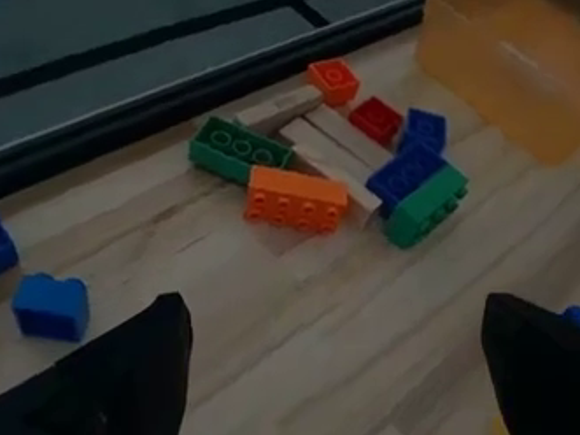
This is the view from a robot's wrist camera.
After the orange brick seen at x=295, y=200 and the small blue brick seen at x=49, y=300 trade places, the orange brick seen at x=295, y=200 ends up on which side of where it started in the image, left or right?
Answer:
left
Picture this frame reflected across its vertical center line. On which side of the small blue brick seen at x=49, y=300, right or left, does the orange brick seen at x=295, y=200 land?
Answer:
left
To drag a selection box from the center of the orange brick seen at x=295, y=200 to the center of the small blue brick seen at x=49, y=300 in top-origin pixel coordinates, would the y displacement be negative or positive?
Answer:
positive
